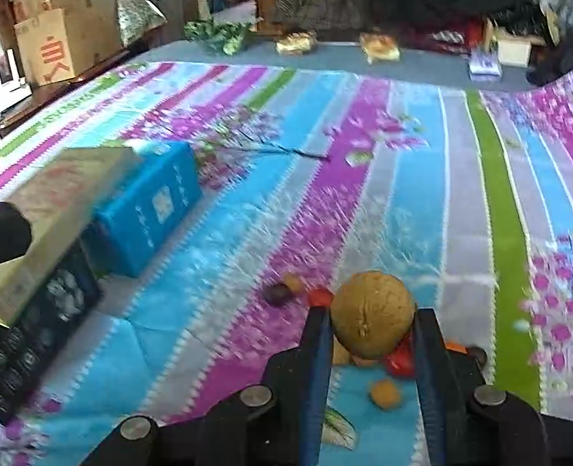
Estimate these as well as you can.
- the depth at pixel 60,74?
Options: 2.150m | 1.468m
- 1.468m
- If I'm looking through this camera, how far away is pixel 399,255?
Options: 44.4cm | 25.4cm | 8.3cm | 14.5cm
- 44.4cm
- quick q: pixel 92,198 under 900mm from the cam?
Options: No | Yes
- Yes
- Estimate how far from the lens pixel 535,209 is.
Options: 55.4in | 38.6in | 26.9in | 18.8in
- 18.8in
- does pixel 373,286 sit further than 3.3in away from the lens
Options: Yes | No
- Yes
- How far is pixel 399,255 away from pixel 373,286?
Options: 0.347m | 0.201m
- 0.347m
